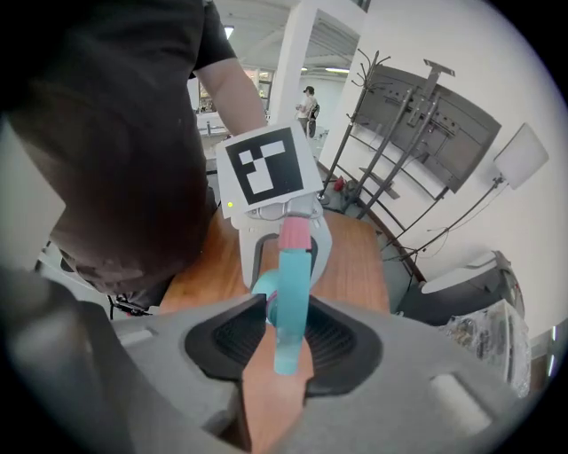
Is the spot at (189, 294) less than 20 in out from the lens?
Yep
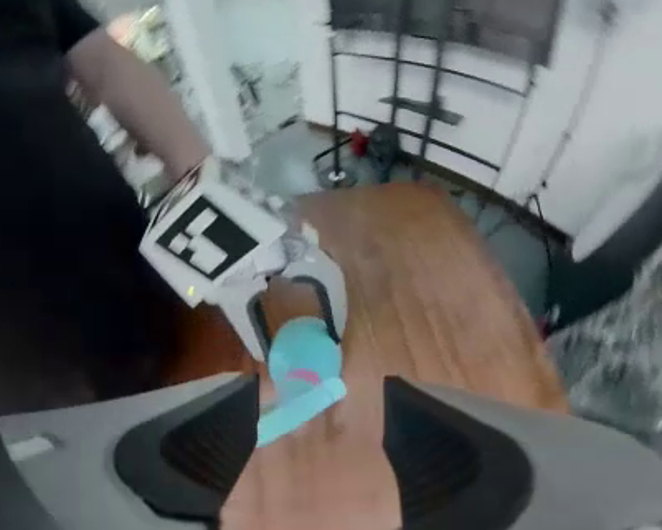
Is the spot at (403, 276) less than 9.9 in out from the lens?
Nope
